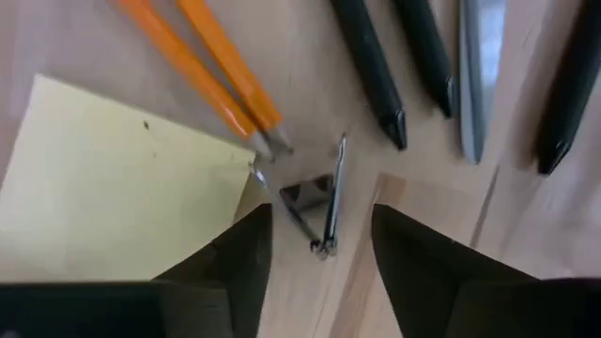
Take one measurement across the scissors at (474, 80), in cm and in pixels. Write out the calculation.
Real size: about 1.3 cm
Edges: (458, 80), (495, 81)
Size in the image = sqrt((495 - 458)^2 + (81 - 80)^2) = 37 px
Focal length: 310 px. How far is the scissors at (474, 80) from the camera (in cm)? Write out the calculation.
Distance = focal length * real size / size in the image = 310 * 1.3 / 37 = 10.9 cm
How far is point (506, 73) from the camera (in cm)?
11.0
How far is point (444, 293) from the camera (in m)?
0.065
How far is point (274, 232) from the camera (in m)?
0.114
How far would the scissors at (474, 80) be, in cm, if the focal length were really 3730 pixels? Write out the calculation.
Distance = focal length * real size / size in the image = 3730 * 1.3 / 37 = 131.1 cm
